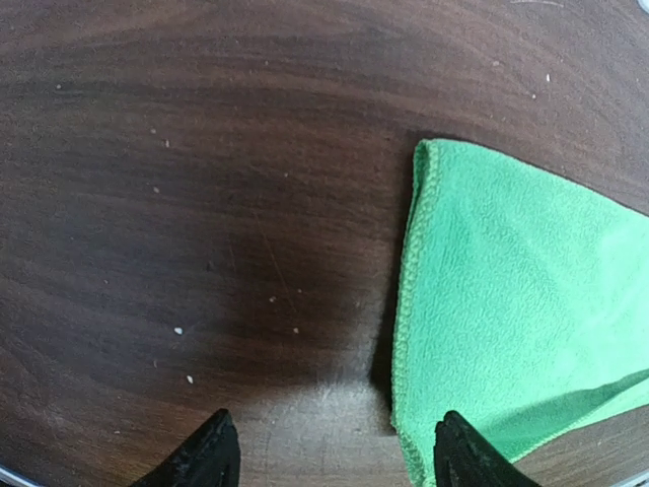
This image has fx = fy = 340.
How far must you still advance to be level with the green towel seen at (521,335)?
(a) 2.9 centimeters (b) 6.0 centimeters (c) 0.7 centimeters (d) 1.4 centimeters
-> b
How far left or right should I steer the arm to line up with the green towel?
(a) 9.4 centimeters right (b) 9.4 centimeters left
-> a
